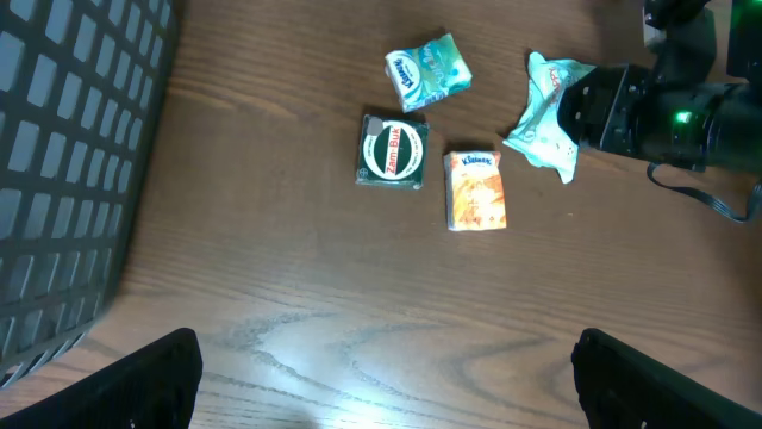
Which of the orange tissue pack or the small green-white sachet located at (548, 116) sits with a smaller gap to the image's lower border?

the orange tissue pack

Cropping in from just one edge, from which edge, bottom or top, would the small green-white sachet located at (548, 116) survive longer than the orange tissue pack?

bottom

